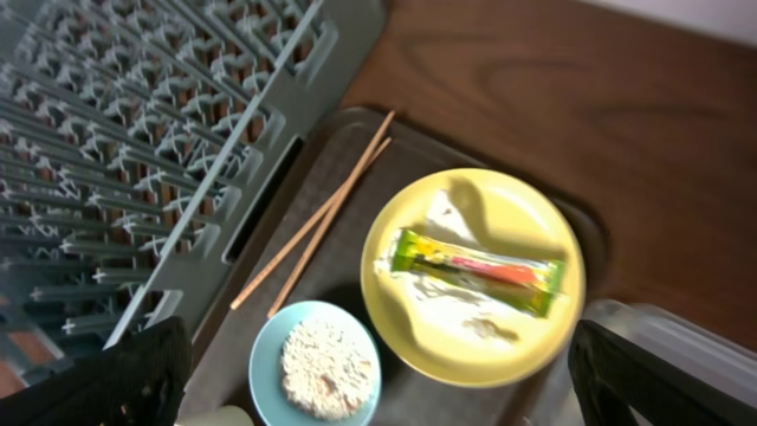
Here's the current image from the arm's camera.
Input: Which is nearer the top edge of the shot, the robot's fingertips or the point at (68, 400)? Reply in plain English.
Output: The robot's fingertips are closer to the top edge than the point at (68, 400).
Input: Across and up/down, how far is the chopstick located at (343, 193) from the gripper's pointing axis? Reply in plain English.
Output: To line the gripper up with the chopstick located at (343, 193) in its own frame, it should move 3.3cm to the left and 6.8cm down.
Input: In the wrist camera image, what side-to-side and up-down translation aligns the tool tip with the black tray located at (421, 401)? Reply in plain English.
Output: 4.0cm to the right and 22.2cm down, then it's aligned.
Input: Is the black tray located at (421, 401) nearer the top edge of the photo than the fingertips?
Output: No.
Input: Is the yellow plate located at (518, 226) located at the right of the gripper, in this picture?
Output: Yes.
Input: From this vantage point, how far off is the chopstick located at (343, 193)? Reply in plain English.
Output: I'd say 37.5cm.
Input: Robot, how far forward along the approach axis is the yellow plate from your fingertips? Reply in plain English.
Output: 23.0cm in the pointing direction.
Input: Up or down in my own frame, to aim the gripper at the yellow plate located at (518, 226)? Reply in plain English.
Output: For pointing at the yellow plate located at (518, 226), the required vertical shift in the end effector's frame is down.
